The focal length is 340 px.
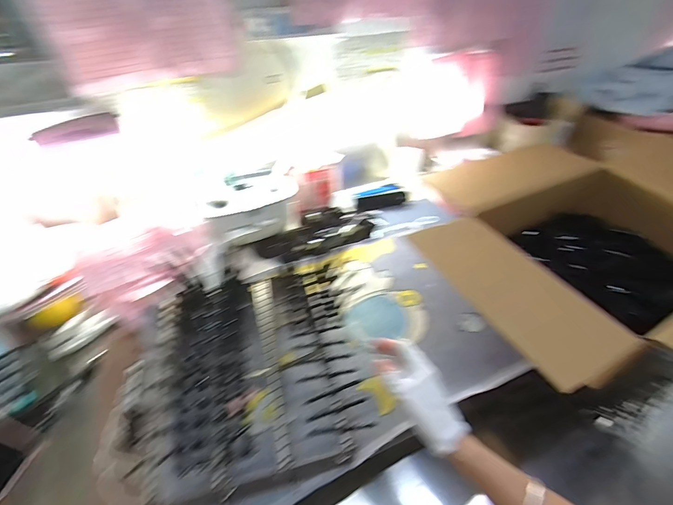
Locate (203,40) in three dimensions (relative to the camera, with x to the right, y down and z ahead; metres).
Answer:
(-0.248, -0.394, 0.634)

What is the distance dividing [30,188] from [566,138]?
1.361 m

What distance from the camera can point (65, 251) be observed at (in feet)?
2.184

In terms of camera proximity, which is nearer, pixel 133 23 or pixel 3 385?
pixel 3 385

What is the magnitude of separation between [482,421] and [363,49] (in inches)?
34.54

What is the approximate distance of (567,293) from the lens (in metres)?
0.493

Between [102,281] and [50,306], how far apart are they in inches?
4.28

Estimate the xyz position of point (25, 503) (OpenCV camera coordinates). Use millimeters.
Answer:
(-474, 383, 518)

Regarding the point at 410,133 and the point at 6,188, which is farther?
the point at 410,133

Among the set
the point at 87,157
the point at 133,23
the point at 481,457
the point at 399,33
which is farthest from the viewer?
the point at 399,33

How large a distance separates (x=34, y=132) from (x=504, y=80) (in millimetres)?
1232

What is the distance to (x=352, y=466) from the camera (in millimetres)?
448

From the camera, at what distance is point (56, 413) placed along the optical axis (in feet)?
1.615

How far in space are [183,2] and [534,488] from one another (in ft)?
2.852

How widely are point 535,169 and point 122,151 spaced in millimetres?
1002

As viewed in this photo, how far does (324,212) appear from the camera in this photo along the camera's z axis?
837mm

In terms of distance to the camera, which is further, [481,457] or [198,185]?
[198,185]

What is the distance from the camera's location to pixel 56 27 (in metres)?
0.554

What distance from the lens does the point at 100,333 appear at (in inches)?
23.20

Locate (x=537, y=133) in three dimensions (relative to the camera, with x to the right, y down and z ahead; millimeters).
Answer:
(607, -360, 1028)

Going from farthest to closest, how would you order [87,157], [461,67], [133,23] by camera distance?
[461,67] → [87,157] → [133,23]

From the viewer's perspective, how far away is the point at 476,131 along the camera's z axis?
3.285 ft

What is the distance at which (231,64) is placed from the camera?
664 mm
